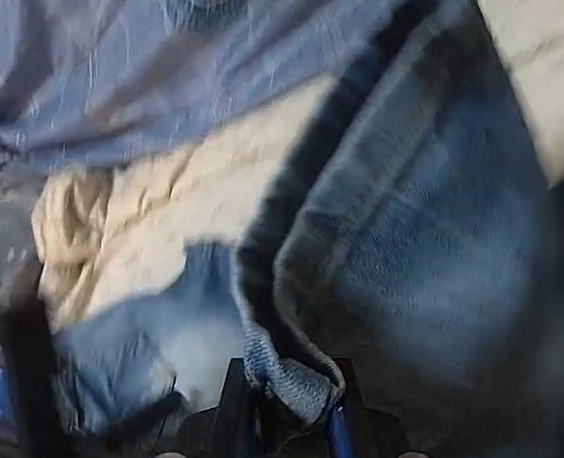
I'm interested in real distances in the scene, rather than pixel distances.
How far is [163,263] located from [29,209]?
312mm

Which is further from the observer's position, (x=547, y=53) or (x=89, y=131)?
(x=89, y=131)

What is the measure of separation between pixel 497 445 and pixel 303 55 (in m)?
0.437

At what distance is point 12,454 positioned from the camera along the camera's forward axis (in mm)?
162

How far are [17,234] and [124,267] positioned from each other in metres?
0.229

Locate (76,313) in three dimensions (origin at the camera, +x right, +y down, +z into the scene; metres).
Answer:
(-0.254, 0.104, 0.556)

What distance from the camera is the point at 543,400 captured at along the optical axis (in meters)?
0.169

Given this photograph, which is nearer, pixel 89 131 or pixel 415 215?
pixel 415 215

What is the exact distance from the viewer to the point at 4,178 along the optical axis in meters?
0.738

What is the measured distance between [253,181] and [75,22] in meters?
0.360

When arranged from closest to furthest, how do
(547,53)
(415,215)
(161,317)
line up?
1. (415,215)
2. (547,53)
3. (161,317)

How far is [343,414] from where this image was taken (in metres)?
0.094

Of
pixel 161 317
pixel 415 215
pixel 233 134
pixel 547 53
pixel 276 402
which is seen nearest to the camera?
pixel 276 402

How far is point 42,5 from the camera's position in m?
0.568

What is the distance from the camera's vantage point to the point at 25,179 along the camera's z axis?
71.2 cm

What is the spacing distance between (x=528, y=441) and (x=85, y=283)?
1.782 ft

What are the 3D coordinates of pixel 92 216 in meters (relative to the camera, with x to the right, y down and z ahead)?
(-0.252, -0.017, 0.616)

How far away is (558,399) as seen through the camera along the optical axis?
0.170 meters

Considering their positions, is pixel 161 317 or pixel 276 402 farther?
pixel 161 317

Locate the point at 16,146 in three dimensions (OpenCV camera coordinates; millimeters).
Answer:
(-415, -131, 676)

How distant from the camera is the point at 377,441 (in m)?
0.085

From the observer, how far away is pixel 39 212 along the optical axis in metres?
0.610

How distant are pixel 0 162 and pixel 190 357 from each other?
60.0 centimetres
